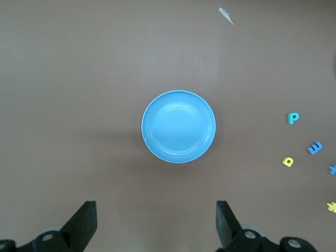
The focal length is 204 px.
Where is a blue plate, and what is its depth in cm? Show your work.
Position in the image: (178, 126)
Opposite edges: (141, 126), (215, 126)
Size in the image = 215 − 141 = 74 px
Physical size ≈ 19.9 cm
Depth = focal length × physical size ÷ size in the image = 204 × 19.9 ÷ 74 = 54.9 cm
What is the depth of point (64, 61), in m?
0.53
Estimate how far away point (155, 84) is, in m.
0.55
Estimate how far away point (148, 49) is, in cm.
53.1
